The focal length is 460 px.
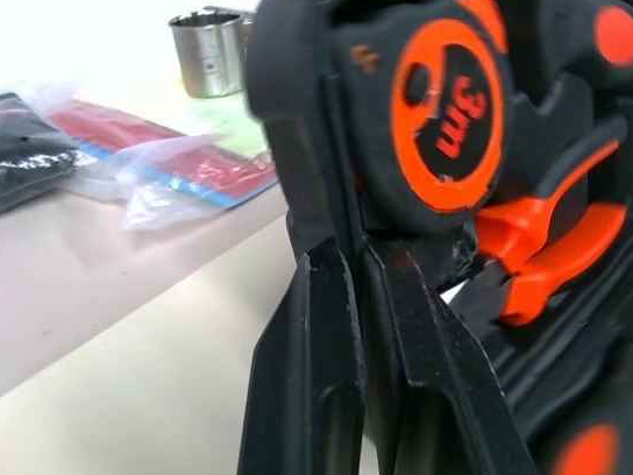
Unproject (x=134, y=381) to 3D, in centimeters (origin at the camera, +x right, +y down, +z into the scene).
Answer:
(-7.6, 6.0, 19.2)

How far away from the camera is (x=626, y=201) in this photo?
17.0cm

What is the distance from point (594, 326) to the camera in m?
0.16

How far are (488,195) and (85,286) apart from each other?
220 millimetres

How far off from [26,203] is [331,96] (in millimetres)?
321

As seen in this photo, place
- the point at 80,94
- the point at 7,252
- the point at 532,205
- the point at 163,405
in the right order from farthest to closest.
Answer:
the point at 80,94 > the point at 7,252 > the point at 163,405 > the point at 532,205

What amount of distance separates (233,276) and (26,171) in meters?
0.17

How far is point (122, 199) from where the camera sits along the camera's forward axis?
0.31 meters

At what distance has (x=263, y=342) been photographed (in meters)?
0.07

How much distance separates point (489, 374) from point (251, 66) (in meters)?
0.07

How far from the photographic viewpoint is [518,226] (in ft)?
0.44

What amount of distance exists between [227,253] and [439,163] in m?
0.18

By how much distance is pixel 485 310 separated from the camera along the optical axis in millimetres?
134

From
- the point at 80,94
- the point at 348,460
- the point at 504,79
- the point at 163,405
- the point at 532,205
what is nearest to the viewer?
the point at 348,460

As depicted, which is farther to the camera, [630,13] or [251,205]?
[251,205]

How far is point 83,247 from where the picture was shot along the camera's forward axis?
282 millimetres

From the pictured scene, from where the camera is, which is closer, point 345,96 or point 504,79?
point 345,96

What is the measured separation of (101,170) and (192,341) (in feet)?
0.63

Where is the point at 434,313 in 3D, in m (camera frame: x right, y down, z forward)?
(0.018, 0.012, 0.070)

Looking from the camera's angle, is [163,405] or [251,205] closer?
[163,405]

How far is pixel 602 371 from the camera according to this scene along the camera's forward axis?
0.15 m

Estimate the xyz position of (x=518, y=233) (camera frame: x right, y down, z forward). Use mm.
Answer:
(59, -1, 136)

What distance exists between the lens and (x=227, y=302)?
22.9 cm
